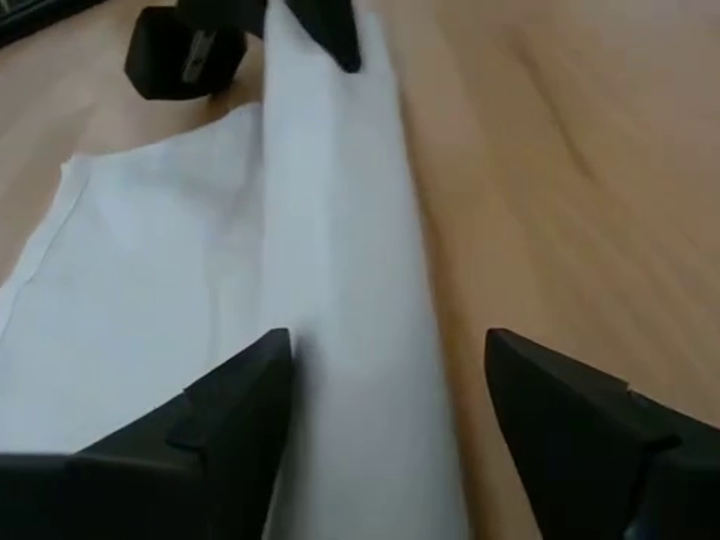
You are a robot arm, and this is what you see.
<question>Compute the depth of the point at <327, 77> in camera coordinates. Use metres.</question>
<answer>Close to 0.198 m.</answer>
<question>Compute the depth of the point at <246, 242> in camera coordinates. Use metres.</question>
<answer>Close to 0.198 m.</answer>
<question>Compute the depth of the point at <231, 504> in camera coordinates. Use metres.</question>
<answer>Close to 0.067 m.</answer>
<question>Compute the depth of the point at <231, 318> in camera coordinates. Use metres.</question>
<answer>Close to 0.174 m.</answer>
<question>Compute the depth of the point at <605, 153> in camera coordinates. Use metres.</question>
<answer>Close to 0.173 m.</answer>
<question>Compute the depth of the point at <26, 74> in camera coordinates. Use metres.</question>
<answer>Close to 0.478 m.</answer>
